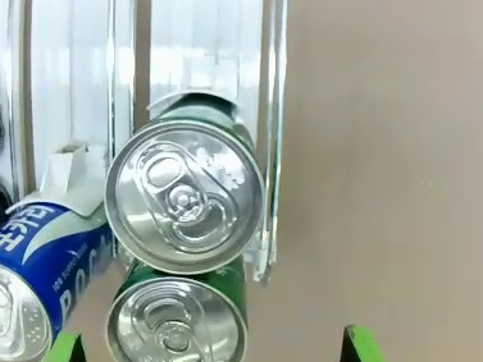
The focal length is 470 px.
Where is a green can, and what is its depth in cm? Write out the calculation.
Pixel: (186, 195)
Edge pixels: (144, 127), (226, 264)
Size in pixels = √((226 − 144)² + (264 − 127)²) = 160 px
Physical size ≈ 5.1 cm
Distance from the camera = focal length × physical size / size in pixels = 470 × 5.1 / 160 = 15.0 cm
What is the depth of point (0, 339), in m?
0.162
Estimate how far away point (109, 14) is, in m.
0.254
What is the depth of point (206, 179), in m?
0.143
